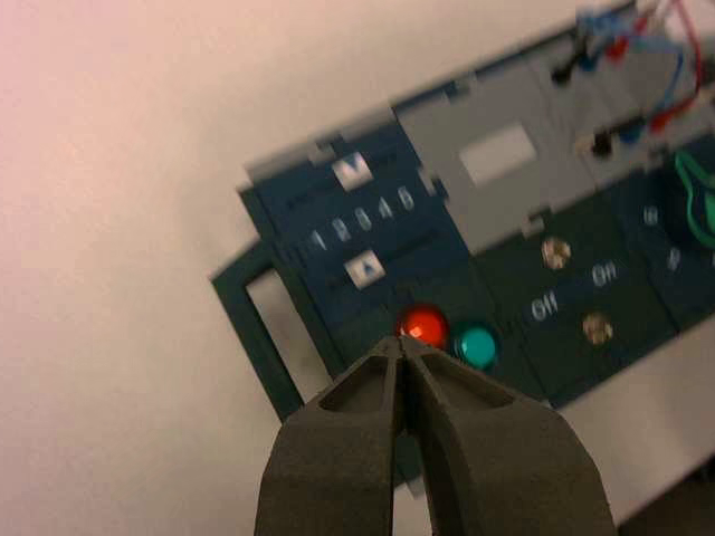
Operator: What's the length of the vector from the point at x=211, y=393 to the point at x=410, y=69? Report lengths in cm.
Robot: 30.7cm.
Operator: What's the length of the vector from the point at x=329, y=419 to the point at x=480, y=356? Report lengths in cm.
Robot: 21.4cm.
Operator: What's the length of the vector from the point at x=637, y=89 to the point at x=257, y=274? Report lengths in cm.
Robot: 28.3cm.
